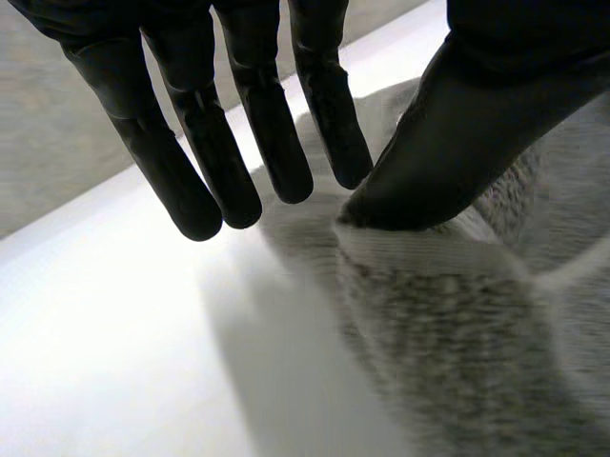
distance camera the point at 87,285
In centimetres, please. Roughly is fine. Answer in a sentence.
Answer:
The point at 87,285 is at a depth of 30 cm.
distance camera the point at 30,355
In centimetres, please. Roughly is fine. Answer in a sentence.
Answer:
The point at 30,355 is at a depth of 25 cm.
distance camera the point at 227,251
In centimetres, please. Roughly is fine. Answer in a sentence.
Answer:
The point at 227,251 is at a depth of 25 cm.
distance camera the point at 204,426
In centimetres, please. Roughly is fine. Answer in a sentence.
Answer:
The point at 204,426 is at a depth of 15 cm.
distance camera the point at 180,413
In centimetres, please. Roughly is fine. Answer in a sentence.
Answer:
The point at 180,413 is at a depth of 16 cm.
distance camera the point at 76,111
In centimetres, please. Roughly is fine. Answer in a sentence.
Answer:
The point at 76,111 is at a depth of 56 cm.
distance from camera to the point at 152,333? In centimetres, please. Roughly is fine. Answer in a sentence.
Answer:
Looking through the camera, the point at 152,333 is about 21 cm away.
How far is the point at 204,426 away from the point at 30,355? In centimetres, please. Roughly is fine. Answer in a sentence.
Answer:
The straight-line distance between the point at 204,426 and the point at 30,355 is 17 cm.
